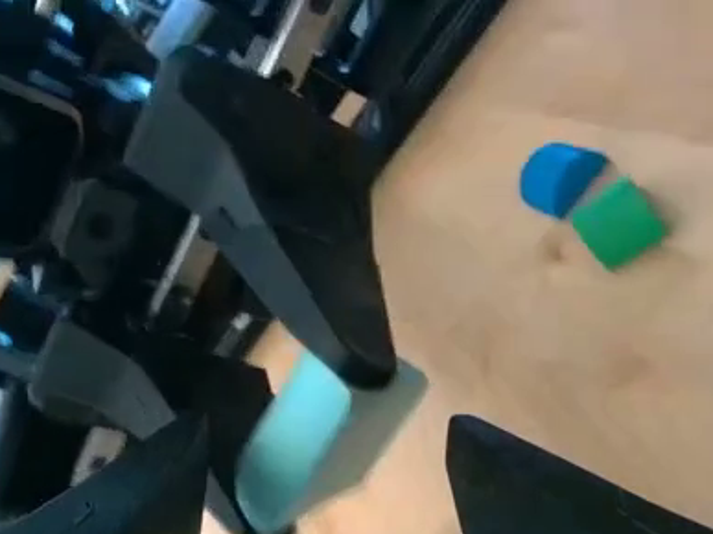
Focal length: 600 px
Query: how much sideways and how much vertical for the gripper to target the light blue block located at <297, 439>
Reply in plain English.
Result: The planar move that aligns the end effector with the light blue block located at <297, 439> is 0.008 meters left and 0.005 meters up.
